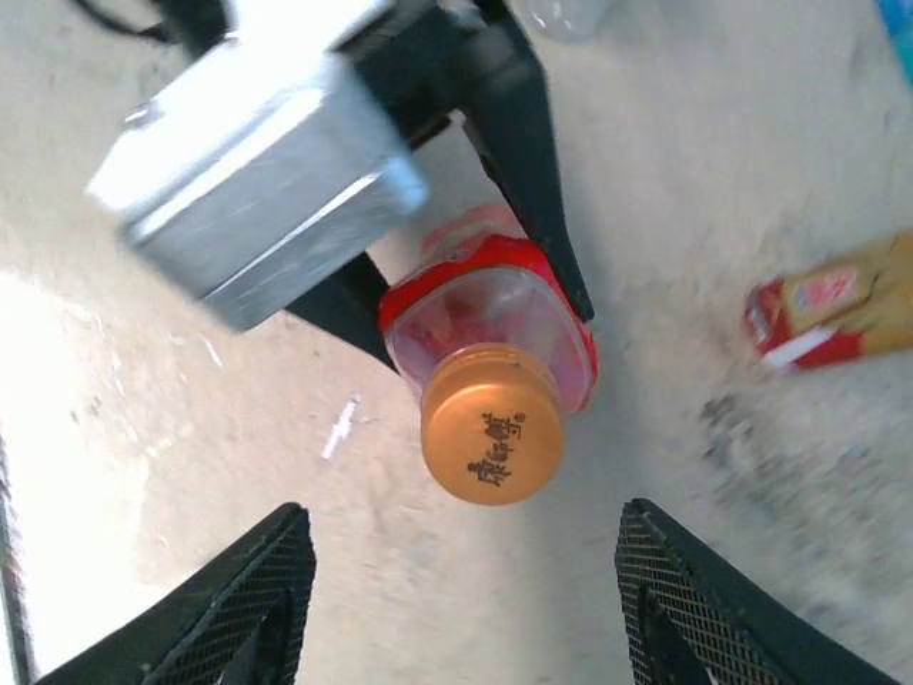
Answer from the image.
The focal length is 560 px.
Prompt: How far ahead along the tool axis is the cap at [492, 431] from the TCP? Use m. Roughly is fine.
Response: 0.02

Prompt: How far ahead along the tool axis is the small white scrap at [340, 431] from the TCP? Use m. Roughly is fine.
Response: 0.17

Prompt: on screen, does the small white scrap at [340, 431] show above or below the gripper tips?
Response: above

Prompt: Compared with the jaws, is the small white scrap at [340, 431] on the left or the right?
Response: left

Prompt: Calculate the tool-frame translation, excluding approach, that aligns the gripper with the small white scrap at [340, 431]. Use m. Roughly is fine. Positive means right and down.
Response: -0.07, 0.11

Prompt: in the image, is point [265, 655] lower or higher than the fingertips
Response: lower

